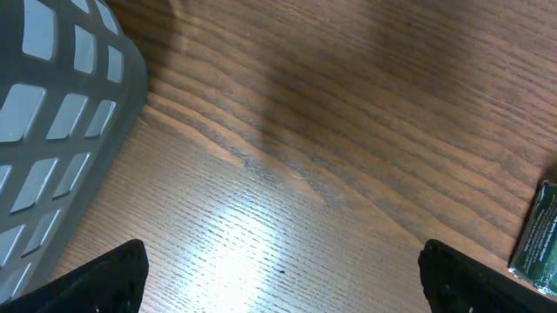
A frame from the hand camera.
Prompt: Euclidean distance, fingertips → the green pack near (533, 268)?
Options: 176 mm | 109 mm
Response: 176 mm

